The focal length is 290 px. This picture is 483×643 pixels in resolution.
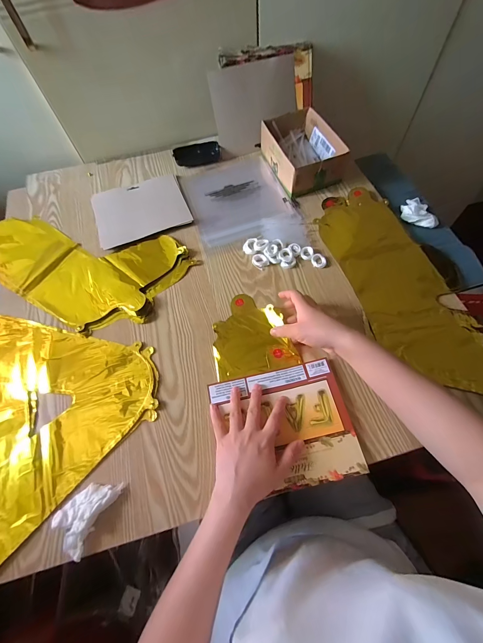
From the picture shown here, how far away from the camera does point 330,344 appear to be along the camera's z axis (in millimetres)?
380

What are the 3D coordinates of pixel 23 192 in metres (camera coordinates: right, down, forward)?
(-0.529, -0.315, 0.697)

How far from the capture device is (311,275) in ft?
1.763

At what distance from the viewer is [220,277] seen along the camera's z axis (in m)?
0.548

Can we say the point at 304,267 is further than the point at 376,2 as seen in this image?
No

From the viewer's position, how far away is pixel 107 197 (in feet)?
2.175

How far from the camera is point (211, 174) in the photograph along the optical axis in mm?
693

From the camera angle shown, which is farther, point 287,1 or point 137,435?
point 287,1

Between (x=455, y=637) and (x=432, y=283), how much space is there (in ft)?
1.535

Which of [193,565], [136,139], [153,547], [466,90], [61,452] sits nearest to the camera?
[193,565]

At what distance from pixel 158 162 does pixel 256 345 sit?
0.554 metres

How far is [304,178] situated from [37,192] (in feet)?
2.074

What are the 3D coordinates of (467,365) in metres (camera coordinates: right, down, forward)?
(0.346, 0.067, 0.439)

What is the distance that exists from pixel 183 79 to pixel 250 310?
1.740ft

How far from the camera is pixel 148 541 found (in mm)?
731

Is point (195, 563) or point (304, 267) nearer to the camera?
point (195, 563)

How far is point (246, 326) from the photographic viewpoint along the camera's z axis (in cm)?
48.8

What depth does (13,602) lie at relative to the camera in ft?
2.722

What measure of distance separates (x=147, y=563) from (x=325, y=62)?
131.5 cm

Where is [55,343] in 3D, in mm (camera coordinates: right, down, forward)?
(-325, 39, 502)

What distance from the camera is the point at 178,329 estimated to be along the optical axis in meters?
0.504

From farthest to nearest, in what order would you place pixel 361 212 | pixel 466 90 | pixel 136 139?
pixel 466 90 > pixel 136 139 > pixel 361 212

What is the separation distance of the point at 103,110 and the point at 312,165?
1.448ft
